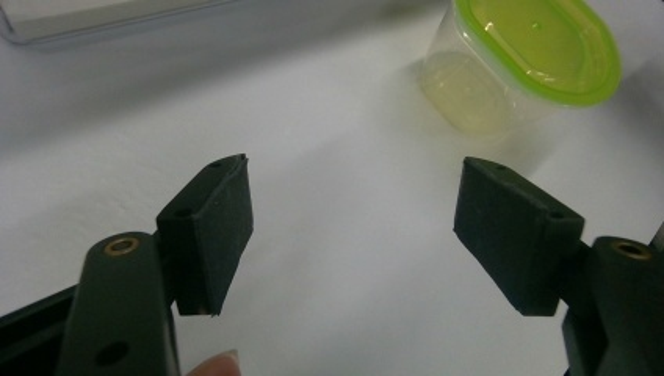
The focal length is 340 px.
Am I right that the spot at x=16, y=207 is closer to the camera than the spot at x=422, y=276, or not? (Y/N)
Y

So which is further, the container seen at x=520, y=66 or the spot at x=173, y=204?
Looks like the container seen at x=520, y=66.

Depth ordering question: the spot at x=544, y=160 in front of the spot at x=567, y=90 relative to the camera? (Y/N)
N

Straight-line distance, the container seen at x=520, y=66 to the spot at x=16, y=207?
About 22.4 cm apart.

Quick one: the spot at x=620, y=101 nearer the lens than the spot at x=60, y=314? (Y/N)
N

distance the spot at x=60, y=314 and the spot at x=620, y=101
My estimate is 39.9 cm.

